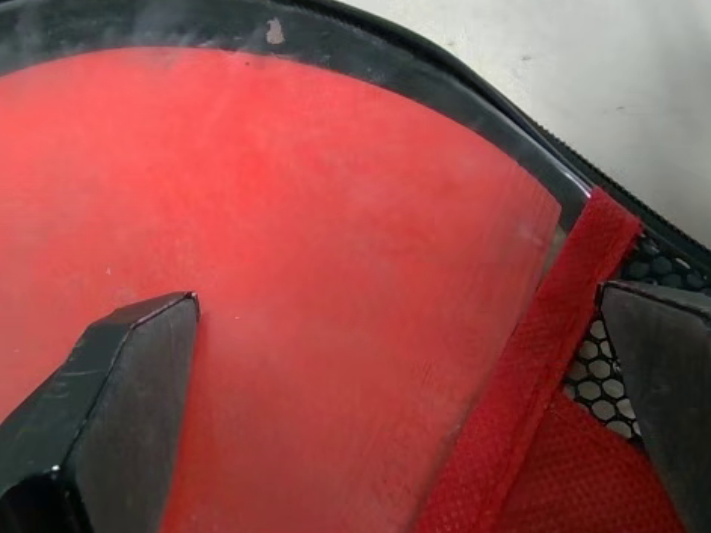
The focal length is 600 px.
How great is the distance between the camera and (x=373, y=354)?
0.105 meters

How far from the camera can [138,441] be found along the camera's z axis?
0.240 feet

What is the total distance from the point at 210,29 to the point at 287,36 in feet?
0.059

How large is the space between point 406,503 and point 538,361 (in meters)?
0.032

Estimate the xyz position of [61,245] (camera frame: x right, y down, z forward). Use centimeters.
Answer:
(-5.6, -0.4, 11.2)

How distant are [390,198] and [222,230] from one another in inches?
1.32

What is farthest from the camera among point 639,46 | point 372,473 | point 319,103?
point 639,46

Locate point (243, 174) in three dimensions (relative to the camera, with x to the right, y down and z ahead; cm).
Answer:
(-2.3, -1.9, 12.0)

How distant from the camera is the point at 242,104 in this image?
0.413 feet

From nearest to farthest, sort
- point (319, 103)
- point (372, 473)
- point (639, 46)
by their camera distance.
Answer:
point (372, 473)
point (319, 103)
point (639, 46)

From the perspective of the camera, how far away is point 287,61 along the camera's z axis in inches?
5.15

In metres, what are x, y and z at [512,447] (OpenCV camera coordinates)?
(0.024, 0.028, 0.094)

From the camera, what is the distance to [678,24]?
0.184 metres

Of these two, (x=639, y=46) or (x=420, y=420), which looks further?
(x=639, y=46)

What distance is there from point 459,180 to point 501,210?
0.034ft

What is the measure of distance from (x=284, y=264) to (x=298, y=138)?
29mm

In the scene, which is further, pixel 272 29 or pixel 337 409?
pixel 272 29

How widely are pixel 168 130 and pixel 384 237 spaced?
0.051 meters

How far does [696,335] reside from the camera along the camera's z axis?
0.080m

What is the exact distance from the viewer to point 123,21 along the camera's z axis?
0.135 metres

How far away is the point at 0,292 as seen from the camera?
10.8cm

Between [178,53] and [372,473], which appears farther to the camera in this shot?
[178,53]

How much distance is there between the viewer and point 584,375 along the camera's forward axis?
0.101m
